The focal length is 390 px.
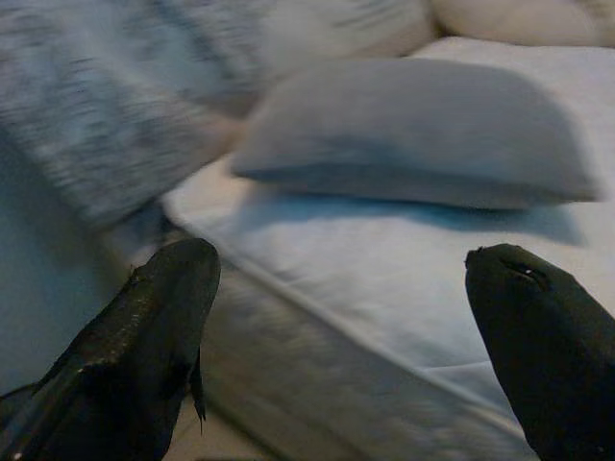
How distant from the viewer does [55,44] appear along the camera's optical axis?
1.536 feet

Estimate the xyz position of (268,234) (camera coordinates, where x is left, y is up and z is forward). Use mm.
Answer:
(52, -2, 487)

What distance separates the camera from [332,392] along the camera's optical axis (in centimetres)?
49.8

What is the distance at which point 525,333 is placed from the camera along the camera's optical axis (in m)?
0.08

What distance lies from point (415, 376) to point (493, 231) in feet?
0.59

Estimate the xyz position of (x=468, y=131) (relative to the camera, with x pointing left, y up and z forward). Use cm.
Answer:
(-16.3, 10.5, 40.4)

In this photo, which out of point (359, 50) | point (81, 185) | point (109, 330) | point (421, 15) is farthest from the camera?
point (421, 15)

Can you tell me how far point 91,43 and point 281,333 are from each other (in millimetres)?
443

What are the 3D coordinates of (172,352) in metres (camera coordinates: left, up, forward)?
(0.026, -0.022, 0.073)

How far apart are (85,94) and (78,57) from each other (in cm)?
4.6

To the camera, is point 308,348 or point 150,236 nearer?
point 308,348

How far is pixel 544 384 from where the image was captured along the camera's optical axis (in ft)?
0.23

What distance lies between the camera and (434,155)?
1.299ft

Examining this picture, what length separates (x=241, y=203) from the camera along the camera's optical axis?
528mm

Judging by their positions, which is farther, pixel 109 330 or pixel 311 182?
pixel 311 182

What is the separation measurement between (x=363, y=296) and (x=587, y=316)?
346 millimetres

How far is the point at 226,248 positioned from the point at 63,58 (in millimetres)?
303

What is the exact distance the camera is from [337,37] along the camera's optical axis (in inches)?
31.95

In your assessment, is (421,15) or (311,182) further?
(421,15)

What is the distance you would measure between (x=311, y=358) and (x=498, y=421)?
21.5 cm

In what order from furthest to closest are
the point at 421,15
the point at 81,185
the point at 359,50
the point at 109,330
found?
the point at 421,15 → the point at 359,50 → the point at 81,185 → the point at 109,330

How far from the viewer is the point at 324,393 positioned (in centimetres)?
51.2

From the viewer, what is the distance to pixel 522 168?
1.266ft
